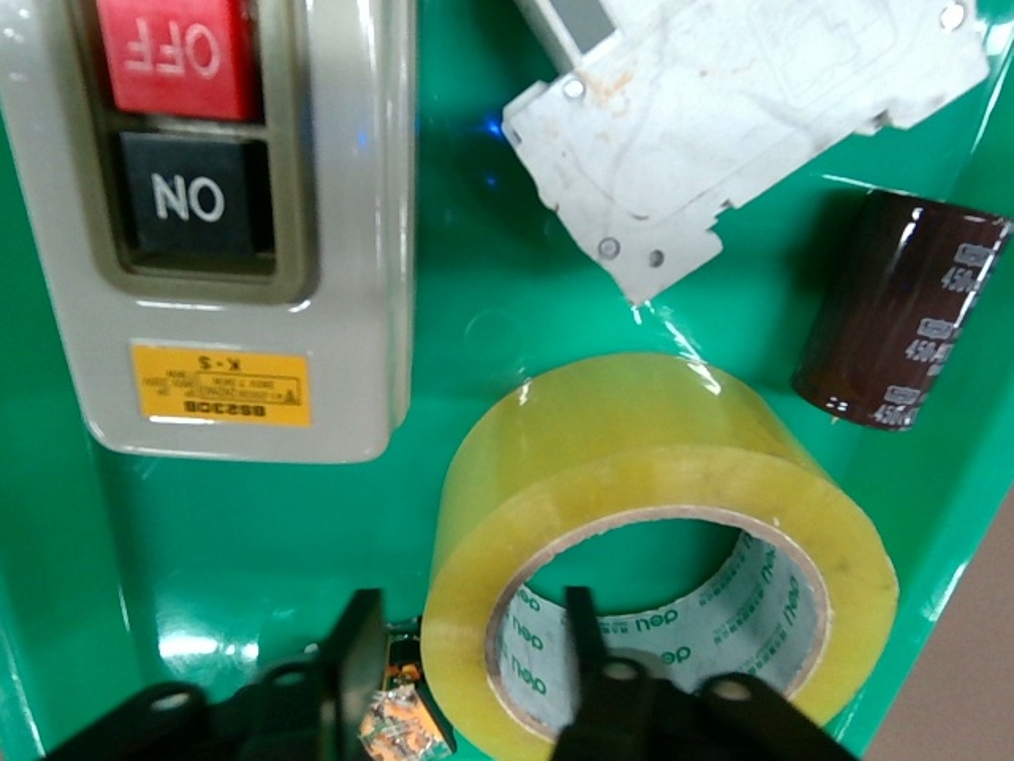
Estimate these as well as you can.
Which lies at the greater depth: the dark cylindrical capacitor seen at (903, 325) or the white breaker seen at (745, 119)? dark cylindrical capacitor
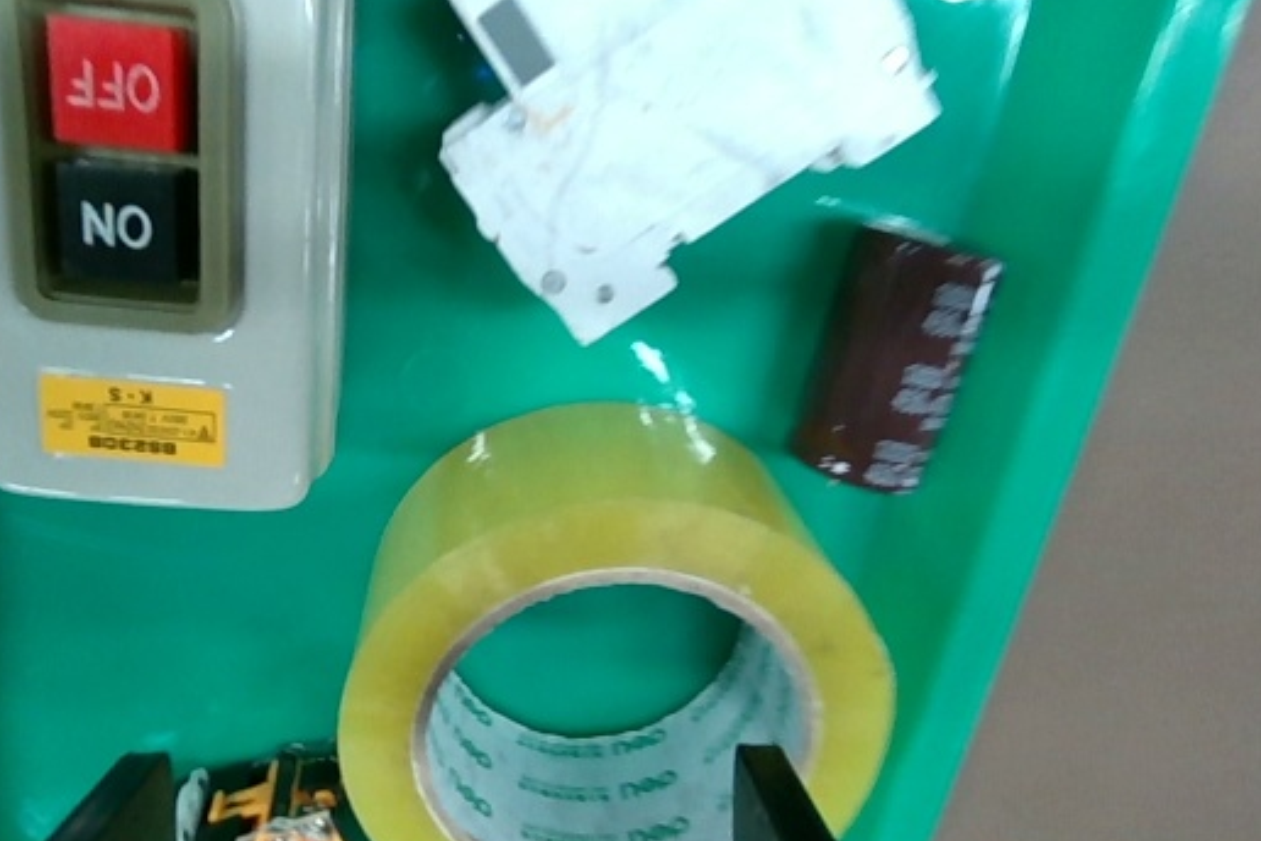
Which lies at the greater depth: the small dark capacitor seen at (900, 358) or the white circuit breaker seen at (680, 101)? small dark capacitor
